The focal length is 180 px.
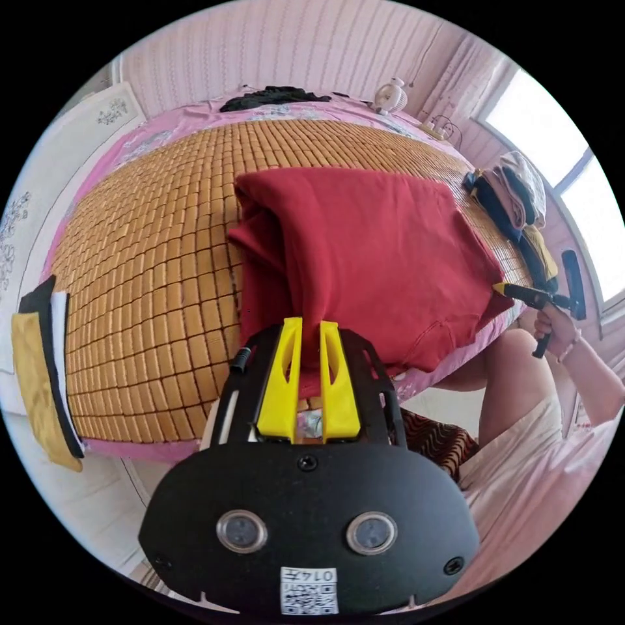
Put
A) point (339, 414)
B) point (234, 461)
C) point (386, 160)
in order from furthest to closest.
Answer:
point (386, 160) → point (339, 414) → point (234, 461)

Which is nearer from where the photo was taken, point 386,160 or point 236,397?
point 236,397

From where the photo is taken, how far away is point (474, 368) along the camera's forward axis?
1.201 ft

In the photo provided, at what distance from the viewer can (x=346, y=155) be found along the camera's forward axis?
1.232 ft

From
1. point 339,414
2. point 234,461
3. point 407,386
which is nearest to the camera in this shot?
point 234,461

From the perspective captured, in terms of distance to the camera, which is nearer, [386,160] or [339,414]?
[339,414]

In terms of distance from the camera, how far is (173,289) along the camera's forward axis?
20.8 centimetres

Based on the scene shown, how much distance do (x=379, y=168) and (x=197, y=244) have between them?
492 millimetres

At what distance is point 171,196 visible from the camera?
25.5 cm

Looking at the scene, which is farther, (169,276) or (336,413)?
(169,276)

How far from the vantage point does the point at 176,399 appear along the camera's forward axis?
0.572 feet

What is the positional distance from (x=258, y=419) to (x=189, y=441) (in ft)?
0.679

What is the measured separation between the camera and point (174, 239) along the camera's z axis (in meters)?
0.227

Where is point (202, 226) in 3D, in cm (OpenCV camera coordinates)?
(-18.1, -14.7, 24.1)

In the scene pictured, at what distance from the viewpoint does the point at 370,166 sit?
1.228 ft

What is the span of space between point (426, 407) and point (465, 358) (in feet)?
2.333

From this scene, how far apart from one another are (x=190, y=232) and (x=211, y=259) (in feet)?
0.246

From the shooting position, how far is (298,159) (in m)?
0.334

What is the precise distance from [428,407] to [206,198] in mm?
1193

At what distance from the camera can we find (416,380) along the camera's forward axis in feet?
0.808

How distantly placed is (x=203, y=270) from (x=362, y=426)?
0.854 feet

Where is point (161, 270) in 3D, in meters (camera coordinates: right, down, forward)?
(-0.227, -0.071, 0.211)

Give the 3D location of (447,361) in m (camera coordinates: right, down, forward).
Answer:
(0.236, 0.076, 0.269)
